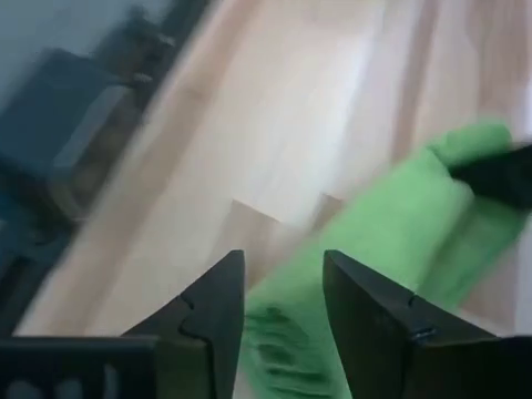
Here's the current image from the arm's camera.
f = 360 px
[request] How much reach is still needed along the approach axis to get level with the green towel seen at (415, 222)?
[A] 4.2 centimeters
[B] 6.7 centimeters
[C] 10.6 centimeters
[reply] [B] 6.7 centimeters
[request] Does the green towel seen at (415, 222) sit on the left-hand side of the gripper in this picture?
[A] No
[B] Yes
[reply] [A] No
